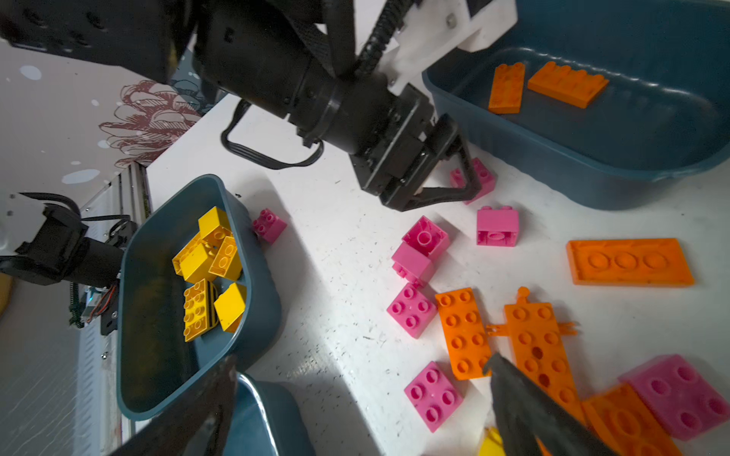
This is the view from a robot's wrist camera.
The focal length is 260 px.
Would it be false to say the pink brick seen at (x=411, y=309) is to the left of the orange brick seen at (x=632, y=262) from the camera's view?
no

Scanning the photo from right to left, which object comes up first: the orange brick seen at (x=632, y=262) or the pink brick seen at (x=411, y=309)?
the orange brick

